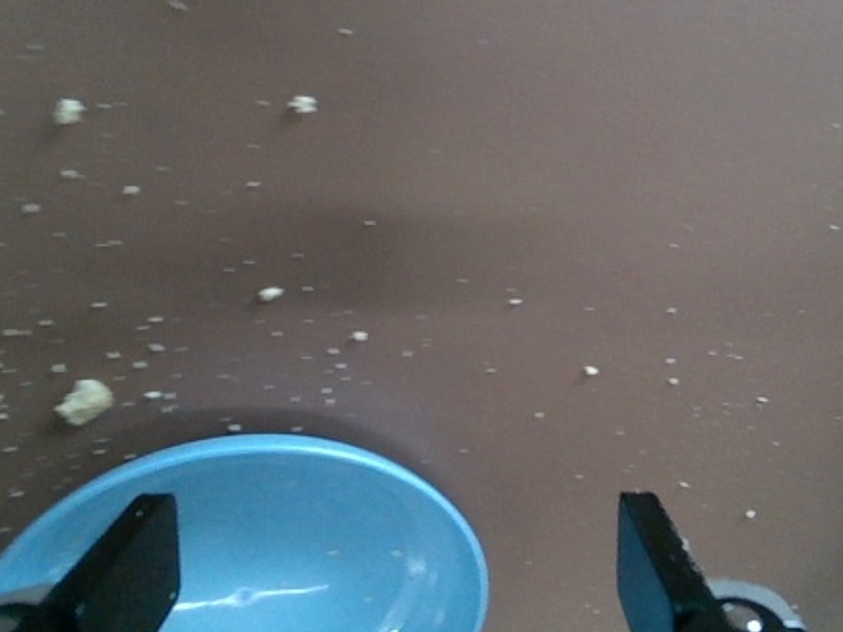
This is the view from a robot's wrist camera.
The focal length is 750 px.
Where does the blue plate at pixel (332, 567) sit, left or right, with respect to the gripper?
left

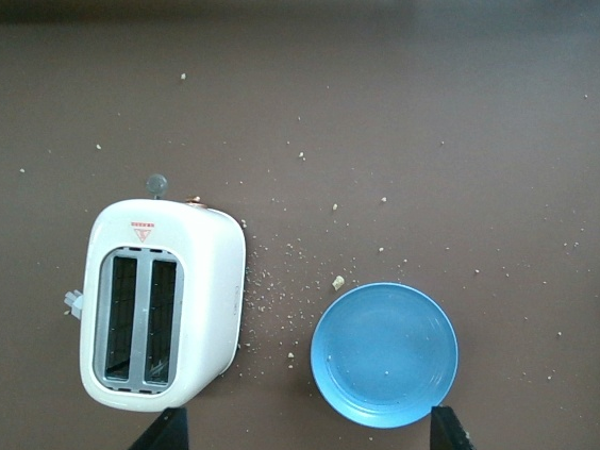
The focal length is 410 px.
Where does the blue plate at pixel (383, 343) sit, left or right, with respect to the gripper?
right

